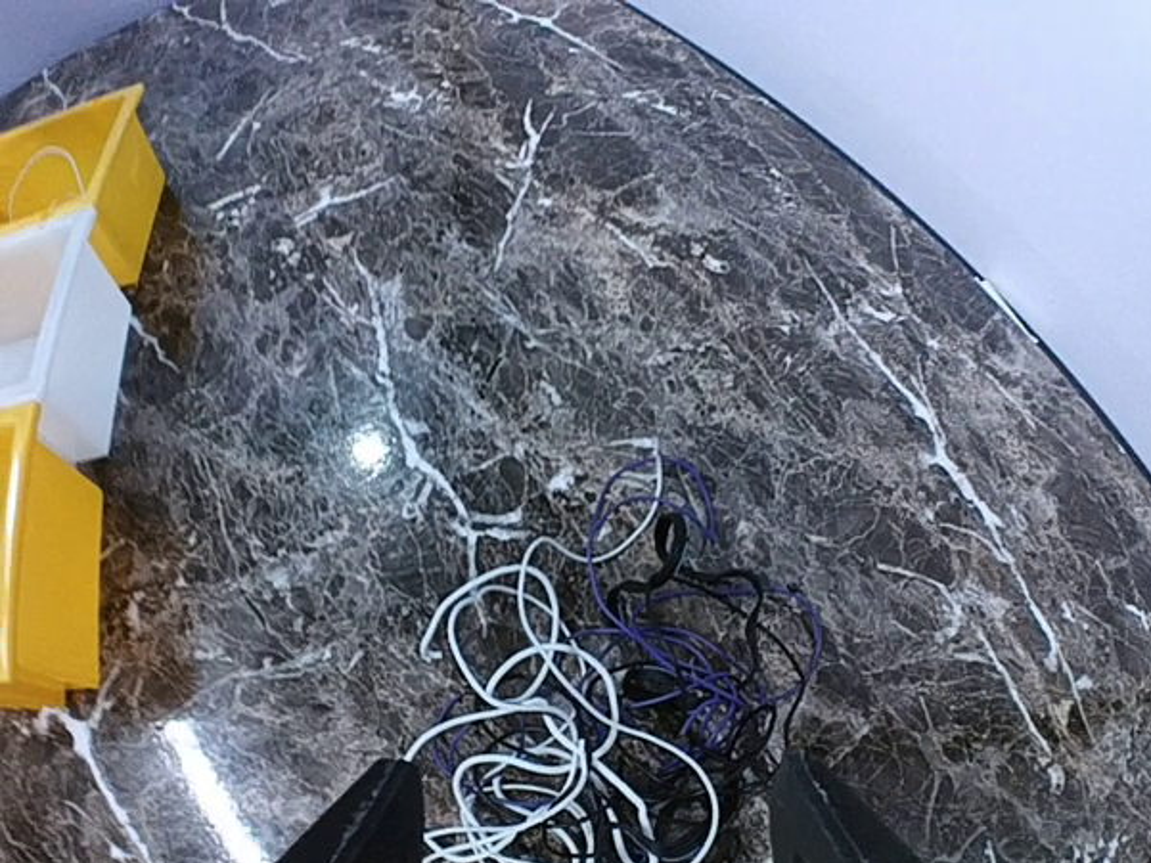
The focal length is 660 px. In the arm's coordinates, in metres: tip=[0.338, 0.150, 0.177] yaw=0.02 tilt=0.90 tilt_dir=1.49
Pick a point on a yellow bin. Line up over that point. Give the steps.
Yellow bin: at (52, 506)
Where the gripper would land: (549, 771)
Error right in the picture ≈ -0.225 m
Error up in the picture ≈ 0.086 m
Picture right, in the arm's axes = (cos(yaw), sin(yaw)) = (cos(0.02), sin(0.02)) = (1.000, 0.020)
Picture up, in the arm's axes = (-sin(yaw), cos(yaw)) = (-0.020, 1.000)
Move = error right × picture right + error up × picture up = -0.225 × (1.000, 0.020) + 0.086 × (-0.020, 1.000) = (-0.227, 0.081) m
Target = tip + move = (0.338, 0.150) + (-0.227, 0.081) = (0.111, 0.231) m
Distance to move = √((-0.227)² + 0.081²) = 0.241 m
Already lined up (within 0.02 m)? 0.241 ≥ 0.02, so no
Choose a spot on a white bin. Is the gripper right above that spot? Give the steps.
White bin: at (66, 316)
Where the gripper would land: (549, 771)
Error right in the picture ≈ -0.242 m
Error up in the picture ≈ 0.173 m
Picture right, in the arm's axes = (cos(yaw), sin(yaw)) = (cos(0.02), sin(0.02)) = (1.000, 0.020)
Picture up, in the arm's axes = (-sin(yaw), cos(yaw)) = (-0.020, 1.000)
Move = error right × picture right + error up × picture up = -0.242 × (1.000, 0.020) + 0.173 × (-0.020, 1.000) = (-0.245, 0.168) m
Target = tip + move = (0.338, 0.150) + (-0.245, 0.168) = (0.093, 0.318) m
Distance to move = √((-0.245)² + 0.168²) = 0.297 m
Lined up (within 0.02 m)? 0.297 ≥ 0.02, so no
